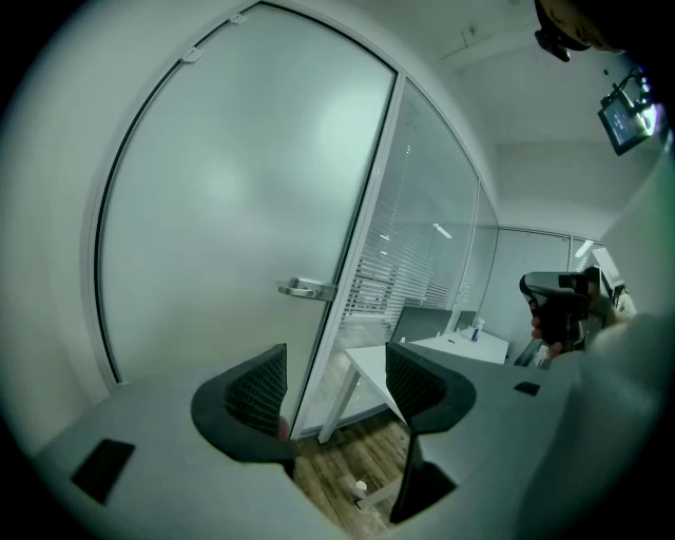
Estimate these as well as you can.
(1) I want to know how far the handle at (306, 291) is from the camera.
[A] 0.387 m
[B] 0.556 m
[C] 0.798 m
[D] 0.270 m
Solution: B
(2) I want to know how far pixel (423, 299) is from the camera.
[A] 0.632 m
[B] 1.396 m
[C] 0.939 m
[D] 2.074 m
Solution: C
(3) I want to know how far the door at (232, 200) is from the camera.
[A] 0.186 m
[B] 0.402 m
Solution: B
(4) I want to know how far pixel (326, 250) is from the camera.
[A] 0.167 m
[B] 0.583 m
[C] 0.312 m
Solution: B
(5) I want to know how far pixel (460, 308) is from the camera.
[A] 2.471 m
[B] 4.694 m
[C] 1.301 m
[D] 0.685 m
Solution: C
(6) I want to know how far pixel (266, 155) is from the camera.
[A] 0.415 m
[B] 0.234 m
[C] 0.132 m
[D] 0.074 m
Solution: A
